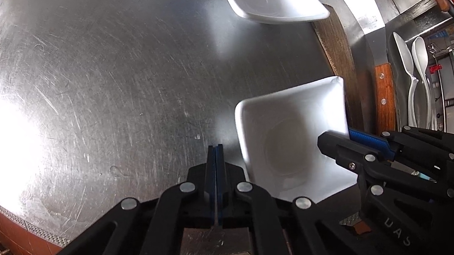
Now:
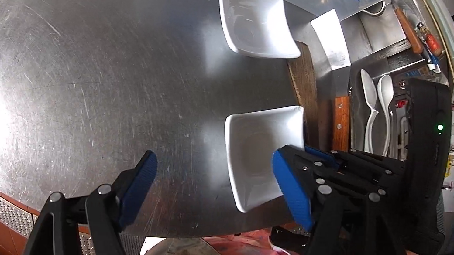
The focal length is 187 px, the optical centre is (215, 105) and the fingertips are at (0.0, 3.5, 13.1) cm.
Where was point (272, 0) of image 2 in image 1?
out of view
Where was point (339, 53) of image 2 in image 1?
[369, 14]
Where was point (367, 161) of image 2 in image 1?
[426, 142]
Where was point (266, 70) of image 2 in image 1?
[289, 41]
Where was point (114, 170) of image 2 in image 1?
[115, 187]
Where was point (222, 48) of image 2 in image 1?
[230, 20]
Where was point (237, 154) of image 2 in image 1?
[259, 151]
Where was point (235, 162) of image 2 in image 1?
[255, 162]
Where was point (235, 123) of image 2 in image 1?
[249, 111]
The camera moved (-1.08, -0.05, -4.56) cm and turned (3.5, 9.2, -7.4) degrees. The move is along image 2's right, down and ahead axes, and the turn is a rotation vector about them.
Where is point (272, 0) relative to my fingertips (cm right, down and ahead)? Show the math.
Match in image 1: out of view, so can't triangulate
Estimated depth ~ 19.5 cm
Right of the camera ~ 7.0 cm
Down from the camera ~ -12.9 cm
From the fingertips = (right, down, depth) - fingertips = (7.0, -12.9, 19.5) - (0.0, 3.5, 13.1) = (7.0, -16.4, 6.4) cm
Would the fingertips close on that exact spot? no
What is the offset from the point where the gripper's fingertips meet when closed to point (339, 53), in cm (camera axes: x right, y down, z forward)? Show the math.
Match in image 1: (369, 14)
Lens distortion: too large to triangulate
Estimated depth ~ 24.0 cm
Right of the camera ~ 19.6 cm
Down from the camera ~ -8.3 cm
From the fingertips = (right, down, depth) - fingertips = (19.6, -8.3, 24.0) - (0.0, 3.5, 13.1) = (19.6, -11.8, 10.9) cm
Would the fingertips close on that exact spot? no
